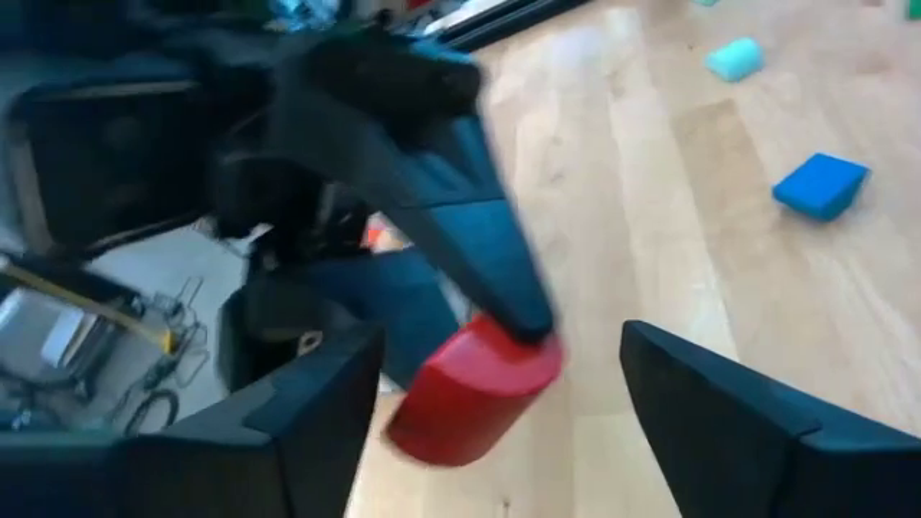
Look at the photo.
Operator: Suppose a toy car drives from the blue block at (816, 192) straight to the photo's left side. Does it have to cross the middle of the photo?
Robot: yes
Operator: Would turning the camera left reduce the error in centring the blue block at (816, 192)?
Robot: no
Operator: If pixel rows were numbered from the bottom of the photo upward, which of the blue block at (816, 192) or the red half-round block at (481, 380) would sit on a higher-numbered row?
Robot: the blue block
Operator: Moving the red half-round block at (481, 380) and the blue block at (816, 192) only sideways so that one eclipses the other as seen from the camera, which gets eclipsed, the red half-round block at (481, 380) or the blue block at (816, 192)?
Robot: the blue block
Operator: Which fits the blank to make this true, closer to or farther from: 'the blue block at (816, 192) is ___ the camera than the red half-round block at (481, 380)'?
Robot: farther from
